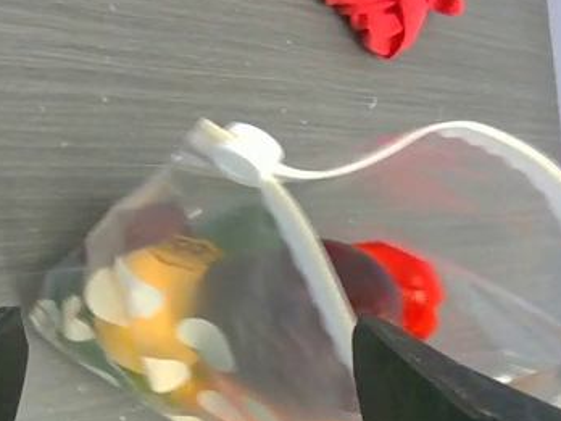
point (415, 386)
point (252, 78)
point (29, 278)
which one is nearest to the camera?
point (415, 386)

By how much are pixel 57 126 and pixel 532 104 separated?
0.57m

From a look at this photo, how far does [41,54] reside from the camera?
1.223ft

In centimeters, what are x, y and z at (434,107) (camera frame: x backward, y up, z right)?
(-63.1, 9.7, 14.4)

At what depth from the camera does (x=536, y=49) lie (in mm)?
778

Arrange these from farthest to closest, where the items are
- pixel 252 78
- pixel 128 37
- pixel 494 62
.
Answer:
pixel 494 62 > pixel 252 78 > pixel 128 37

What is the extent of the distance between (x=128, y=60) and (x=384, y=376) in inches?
13.31

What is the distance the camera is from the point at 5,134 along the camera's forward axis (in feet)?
1.15

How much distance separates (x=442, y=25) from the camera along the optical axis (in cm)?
65.8

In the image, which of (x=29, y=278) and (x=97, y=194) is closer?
(x=29, y=278)

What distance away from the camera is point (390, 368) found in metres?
0.12

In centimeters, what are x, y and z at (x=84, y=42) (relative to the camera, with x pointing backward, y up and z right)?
(-39.4, 10.6, -12.4)

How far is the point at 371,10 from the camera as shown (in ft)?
1.77

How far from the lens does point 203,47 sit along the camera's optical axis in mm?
457

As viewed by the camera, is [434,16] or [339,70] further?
[434,16]

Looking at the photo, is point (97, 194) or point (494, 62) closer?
point (97, 194)

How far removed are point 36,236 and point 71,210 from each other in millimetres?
28

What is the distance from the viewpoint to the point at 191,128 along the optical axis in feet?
1.44

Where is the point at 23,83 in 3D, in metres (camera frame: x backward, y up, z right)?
(-0.363, 0.076, -0.152)

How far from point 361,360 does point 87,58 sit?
0.32 m

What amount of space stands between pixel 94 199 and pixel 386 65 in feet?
1.04

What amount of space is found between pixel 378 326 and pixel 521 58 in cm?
69.1

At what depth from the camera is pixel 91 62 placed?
1.295 feet
